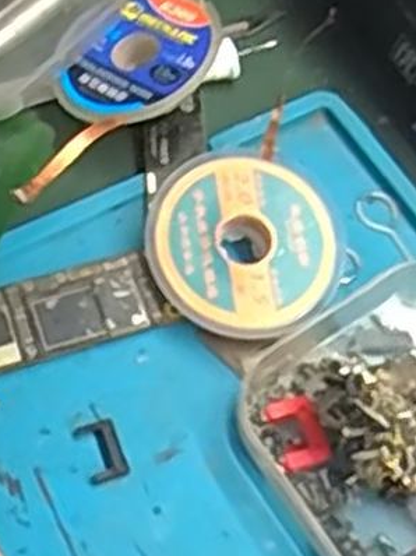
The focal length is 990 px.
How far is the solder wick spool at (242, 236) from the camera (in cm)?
23.3
